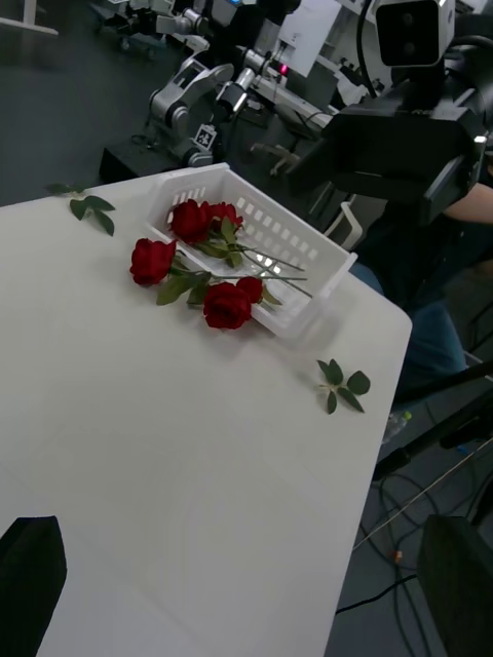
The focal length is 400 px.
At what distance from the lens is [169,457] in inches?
18.84

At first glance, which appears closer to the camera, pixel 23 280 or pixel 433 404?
pixel 23 280

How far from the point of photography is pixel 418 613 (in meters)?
1.290

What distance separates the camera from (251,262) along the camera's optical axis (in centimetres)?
85.2

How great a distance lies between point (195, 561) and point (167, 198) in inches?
23.77

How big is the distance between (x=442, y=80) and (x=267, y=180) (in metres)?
3.413

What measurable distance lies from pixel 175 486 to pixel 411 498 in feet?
4.898

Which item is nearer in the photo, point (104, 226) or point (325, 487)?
point (325, 487)

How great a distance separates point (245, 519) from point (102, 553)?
0.161 metres

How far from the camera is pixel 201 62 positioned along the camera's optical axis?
2021 mm

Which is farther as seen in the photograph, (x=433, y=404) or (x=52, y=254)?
(x=433, y=404)

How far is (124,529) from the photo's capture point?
0.402m

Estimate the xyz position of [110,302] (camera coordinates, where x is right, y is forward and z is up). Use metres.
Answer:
(-0.205, 0.616, 0.040)

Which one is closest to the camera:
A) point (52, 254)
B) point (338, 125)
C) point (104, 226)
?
point (338, 125)

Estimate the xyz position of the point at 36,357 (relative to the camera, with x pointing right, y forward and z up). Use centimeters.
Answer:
(-25.6, 49.5, -3.6)

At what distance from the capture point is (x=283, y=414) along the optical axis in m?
0.607

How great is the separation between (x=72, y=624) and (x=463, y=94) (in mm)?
519

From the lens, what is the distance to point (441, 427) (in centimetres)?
117.5

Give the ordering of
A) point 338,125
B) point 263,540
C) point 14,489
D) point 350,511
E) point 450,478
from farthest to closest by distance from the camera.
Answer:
1. point 450,478
2. point 350,511
3. point 263,540
4. point 14,489
5. point 338,125

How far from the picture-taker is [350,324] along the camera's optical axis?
2.891 ft

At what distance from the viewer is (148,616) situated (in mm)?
360

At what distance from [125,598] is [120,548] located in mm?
43

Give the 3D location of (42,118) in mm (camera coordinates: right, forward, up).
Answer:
(-1338, 2648, 1399)
